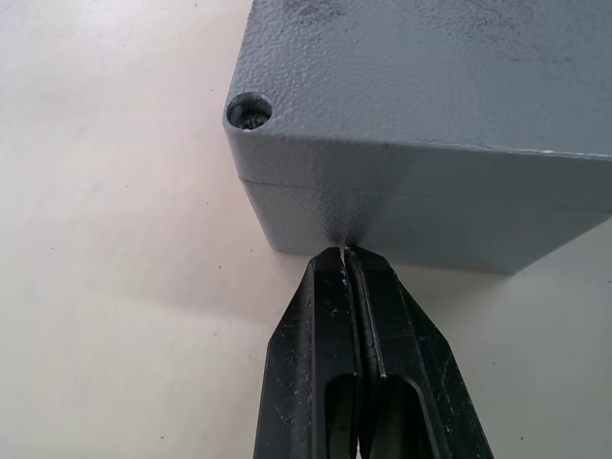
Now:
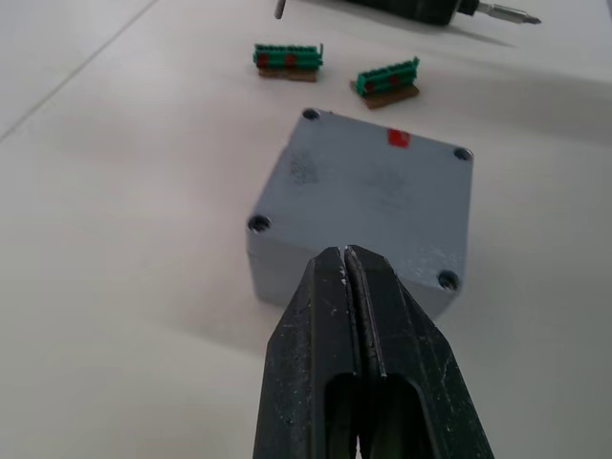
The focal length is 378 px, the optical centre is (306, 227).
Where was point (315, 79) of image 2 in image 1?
out of view
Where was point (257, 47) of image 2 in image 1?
out of view
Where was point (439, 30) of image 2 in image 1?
out of view
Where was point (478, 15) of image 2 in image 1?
out of view
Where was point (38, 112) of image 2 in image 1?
out of view
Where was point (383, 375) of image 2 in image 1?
on the gripper
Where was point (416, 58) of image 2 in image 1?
out of view
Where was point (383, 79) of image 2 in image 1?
out of view
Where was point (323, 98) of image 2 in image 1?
out of view
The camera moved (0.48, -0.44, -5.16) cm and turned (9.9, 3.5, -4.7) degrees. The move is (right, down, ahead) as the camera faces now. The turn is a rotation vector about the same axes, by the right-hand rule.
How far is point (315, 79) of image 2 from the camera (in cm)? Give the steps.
Same point in image 1: out of view, so can't triangulate
Estimated depth: about 24.6 cm
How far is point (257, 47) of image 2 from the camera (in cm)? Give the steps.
Same point in image 1: out of view, so can't triangulate
Estimated depth: about 23.9 cm
